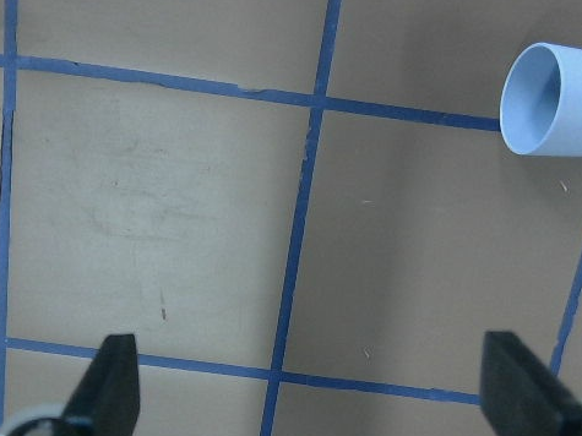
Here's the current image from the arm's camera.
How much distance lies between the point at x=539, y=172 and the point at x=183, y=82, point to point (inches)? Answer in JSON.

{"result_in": 11.5}

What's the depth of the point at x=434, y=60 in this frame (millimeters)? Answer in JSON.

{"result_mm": 441}

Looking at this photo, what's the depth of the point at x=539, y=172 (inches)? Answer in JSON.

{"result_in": 18.4}

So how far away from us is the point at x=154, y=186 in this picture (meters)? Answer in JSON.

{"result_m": 0.457}

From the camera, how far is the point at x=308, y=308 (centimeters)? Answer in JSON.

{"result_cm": 48.8}

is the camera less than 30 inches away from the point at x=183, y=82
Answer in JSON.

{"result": true}

